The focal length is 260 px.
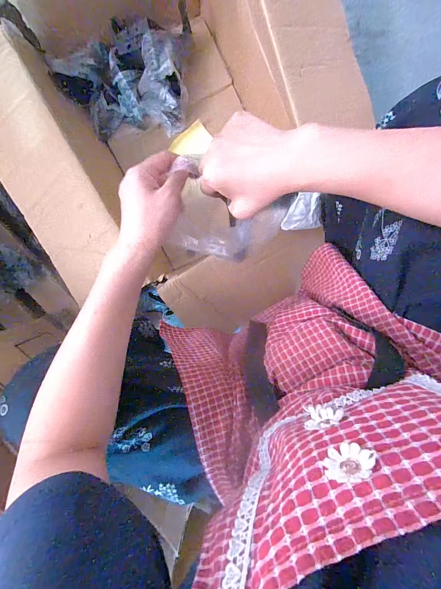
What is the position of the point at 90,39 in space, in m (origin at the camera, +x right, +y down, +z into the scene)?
(-0.280, -0.548, 0.564)

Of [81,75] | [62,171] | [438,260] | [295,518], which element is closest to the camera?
[295,518]

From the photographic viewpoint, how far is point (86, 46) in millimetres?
566

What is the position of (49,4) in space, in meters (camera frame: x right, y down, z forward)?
(-0.328, -0.556, 0.502)

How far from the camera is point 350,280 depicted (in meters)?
0.365

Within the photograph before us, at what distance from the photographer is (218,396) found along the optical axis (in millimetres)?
354

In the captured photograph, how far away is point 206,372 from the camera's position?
1.255ft

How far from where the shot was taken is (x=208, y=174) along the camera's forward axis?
0.262 meters

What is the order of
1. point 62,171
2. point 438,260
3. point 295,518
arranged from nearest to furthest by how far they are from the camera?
point 295,518, point 438,260, point 62,171

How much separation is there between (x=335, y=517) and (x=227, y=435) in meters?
0.216

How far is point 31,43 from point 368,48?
804 mm

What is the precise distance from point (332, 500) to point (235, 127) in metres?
0.296

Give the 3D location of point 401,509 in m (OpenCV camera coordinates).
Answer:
(0.086, 0.102, 0.124)

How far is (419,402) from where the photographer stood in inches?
6.85

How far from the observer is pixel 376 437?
16.0 cm

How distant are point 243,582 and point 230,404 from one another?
20.8cm

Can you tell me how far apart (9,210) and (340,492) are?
2.789 feet

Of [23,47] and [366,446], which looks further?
[23,47]

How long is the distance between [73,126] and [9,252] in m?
0.326

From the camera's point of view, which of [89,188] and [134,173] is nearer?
[134,173]

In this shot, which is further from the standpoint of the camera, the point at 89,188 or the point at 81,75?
the point at 81,75

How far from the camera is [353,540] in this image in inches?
4.86

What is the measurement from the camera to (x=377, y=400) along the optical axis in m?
0.191
